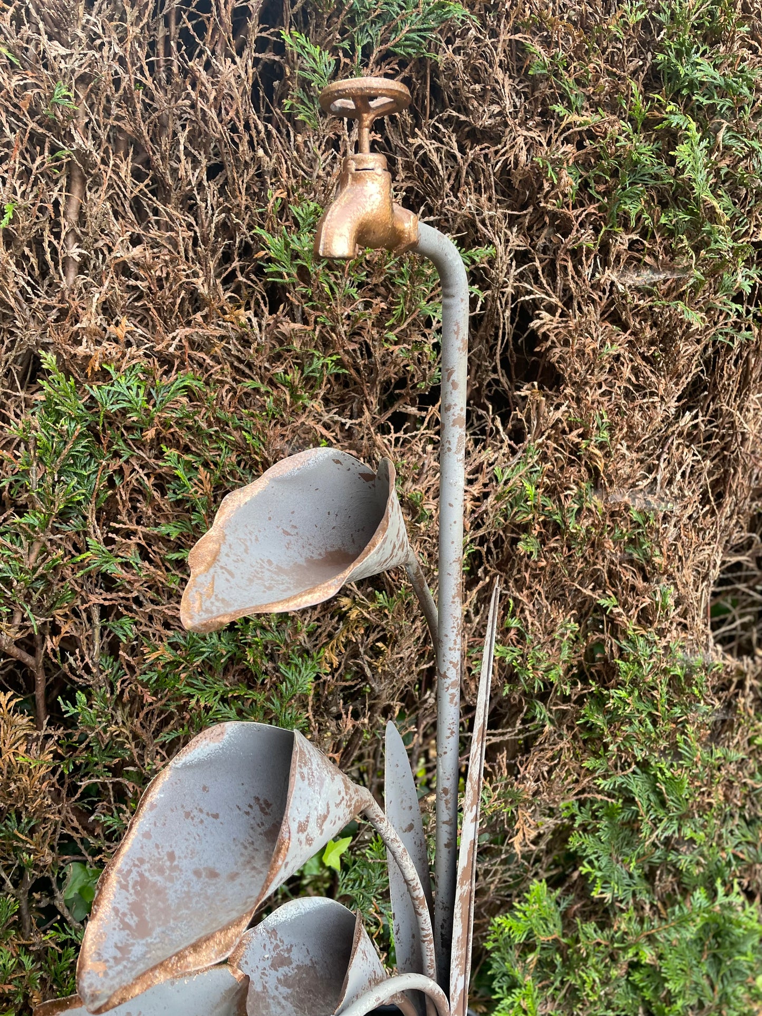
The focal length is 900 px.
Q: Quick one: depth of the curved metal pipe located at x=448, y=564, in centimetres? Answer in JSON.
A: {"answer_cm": 82.8}
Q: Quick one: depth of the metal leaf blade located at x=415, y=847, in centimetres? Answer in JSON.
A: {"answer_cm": 88.7}
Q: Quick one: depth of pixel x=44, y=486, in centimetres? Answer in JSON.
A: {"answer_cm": 99.2}
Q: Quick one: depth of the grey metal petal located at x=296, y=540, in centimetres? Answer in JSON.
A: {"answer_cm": 71.7}
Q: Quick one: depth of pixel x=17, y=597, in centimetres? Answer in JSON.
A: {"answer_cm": 100.9}
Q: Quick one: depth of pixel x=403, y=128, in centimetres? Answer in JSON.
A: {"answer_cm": 112.7}
